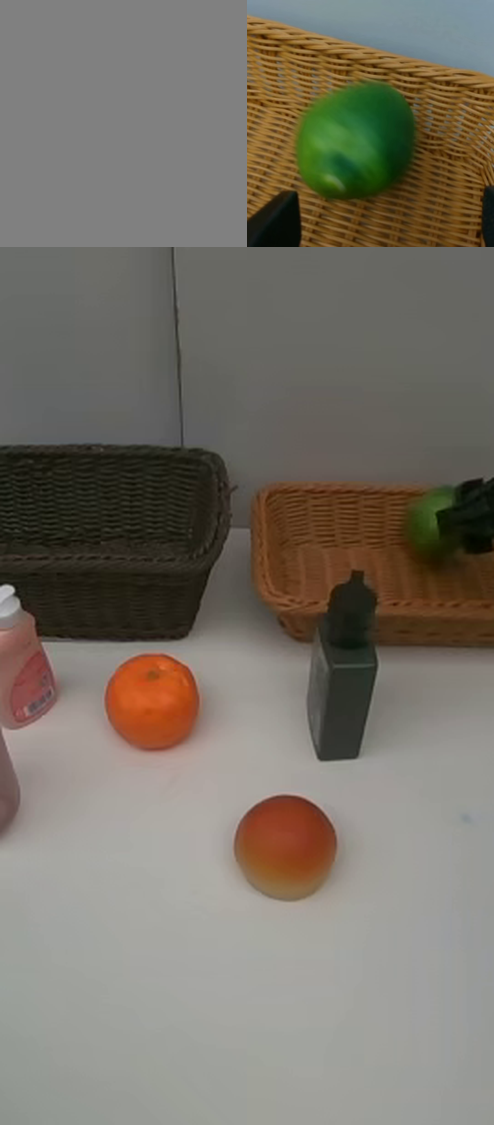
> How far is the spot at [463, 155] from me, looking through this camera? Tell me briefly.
About 8.9 inches.
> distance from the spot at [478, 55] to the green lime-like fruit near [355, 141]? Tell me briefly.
roughly 4.0 inches
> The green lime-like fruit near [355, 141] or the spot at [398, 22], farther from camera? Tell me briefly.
The spot at [398, 22], by depth.
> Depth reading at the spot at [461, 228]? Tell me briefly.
Approximately 7.9 inches.
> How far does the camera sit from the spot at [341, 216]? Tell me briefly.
It's 7.9 inches away.
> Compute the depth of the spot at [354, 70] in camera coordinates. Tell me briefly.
It's about 8.1 inches away.
